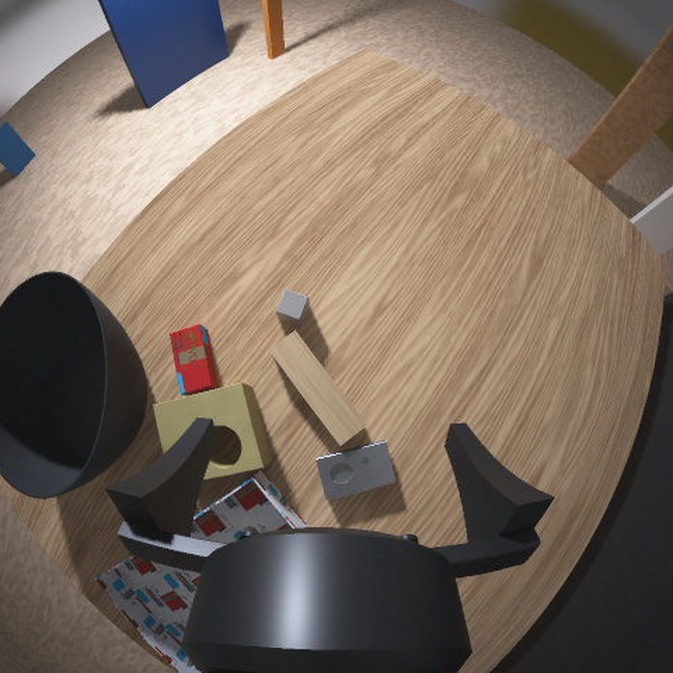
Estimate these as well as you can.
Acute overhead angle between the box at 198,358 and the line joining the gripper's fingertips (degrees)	72°
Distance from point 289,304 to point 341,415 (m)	0.105 meters
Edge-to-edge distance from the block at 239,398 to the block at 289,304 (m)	0.068 meters
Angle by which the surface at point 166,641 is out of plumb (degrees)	1°
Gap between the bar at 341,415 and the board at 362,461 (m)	0.006 meters
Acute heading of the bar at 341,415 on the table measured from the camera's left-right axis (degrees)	53°
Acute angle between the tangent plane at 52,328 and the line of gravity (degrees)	18°
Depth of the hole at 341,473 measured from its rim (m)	0.004 meters
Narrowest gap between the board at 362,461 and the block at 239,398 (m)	0.039 meters
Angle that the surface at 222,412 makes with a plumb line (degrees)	90°
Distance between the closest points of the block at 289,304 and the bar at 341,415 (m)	0.009 meters
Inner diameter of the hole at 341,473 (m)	0.019 meters
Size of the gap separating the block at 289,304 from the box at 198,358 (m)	0.069 meters
